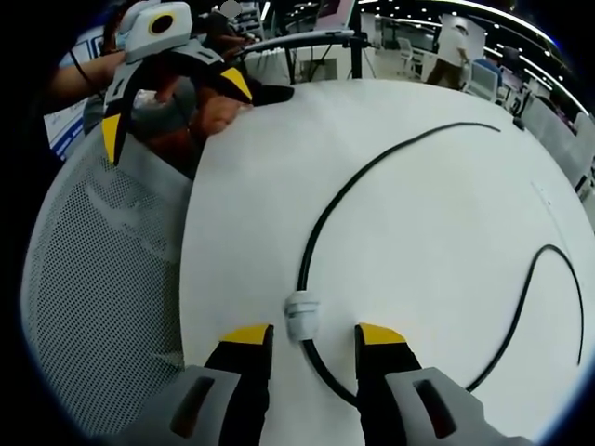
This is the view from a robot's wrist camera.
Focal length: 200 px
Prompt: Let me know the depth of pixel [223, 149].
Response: 26.2cm

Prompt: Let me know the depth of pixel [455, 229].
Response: 15.6cm

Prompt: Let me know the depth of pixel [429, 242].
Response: 15.3cm

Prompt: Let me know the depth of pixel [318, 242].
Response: 16.5cm

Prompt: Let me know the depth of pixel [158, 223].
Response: 19.6cm

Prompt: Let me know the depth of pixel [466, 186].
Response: 18.4cm

